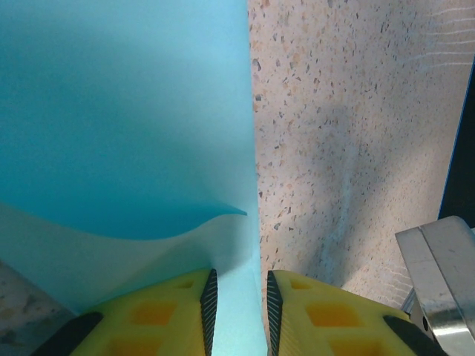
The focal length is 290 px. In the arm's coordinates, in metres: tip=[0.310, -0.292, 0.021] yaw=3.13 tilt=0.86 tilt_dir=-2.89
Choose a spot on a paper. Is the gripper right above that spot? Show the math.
Paper: pixel (128, 127)
Spot straight below the gripper: (218, 271)
Offset right in the image ≈ -0.028 m
Offset up in the image ≈ 0.051 m
Image right, in the arm's axes = (cos(yaw), sin(yaw)) = (cos(3.13), sin(3.13)) = (-1.000, 0.012)
Image up, in the arm's axes = (-sin(yaw), cos(yaw)) = (-0.012, -1.000)
Move = offset right × image right + offset up × image up = -0.028 × (-1.000, 0.012) + 0.051 × (-0.012, -1.000) = (0.027, -0.051) m
Goal = tip + move = (0.310, -0.292) + (0.027, -0.051) = (0.337, -0.343) m
Distance to move = √(0.027² + (-0.051)²) = 0.058 m
Lined up (within 0.02 m)? 0.058 ≥ 0.02, so no
